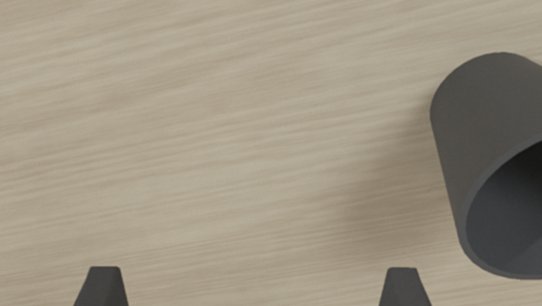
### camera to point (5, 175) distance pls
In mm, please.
249 mm

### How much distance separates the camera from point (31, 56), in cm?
21.3 cm

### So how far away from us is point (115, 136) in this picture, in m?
0.237 m

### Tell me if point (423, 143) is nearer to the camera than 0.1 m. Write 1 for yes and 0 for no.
0

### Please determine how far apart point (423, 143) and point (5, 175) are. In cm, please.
21.3 cm

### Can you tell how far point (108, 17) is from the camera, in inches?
8.1 in

